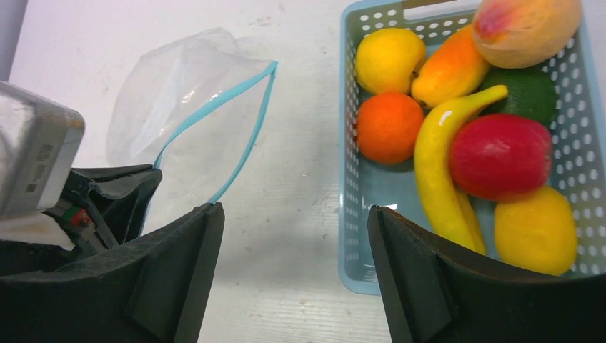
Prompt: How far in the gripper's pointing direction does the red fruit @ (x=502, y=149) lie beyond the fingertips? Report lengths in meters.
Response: Roughly 0.086 meters.

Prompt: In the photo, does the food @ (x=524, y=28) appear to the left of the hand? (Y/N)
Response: N.

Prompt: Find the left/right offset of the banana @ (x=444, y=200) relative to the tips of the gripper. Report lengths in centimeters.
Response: 13.2 centimeters to the right.

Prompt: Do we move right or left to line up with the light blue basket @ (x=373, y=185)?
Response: Right.

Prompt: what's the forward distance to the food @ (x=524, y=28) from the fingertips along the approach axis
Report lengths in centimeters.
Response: Roughly 16.0 centimeters.

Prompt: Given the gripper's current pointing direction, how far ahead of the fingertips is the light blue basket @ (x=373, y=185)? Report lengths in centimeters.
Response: Roughly 14.0 centimeters.

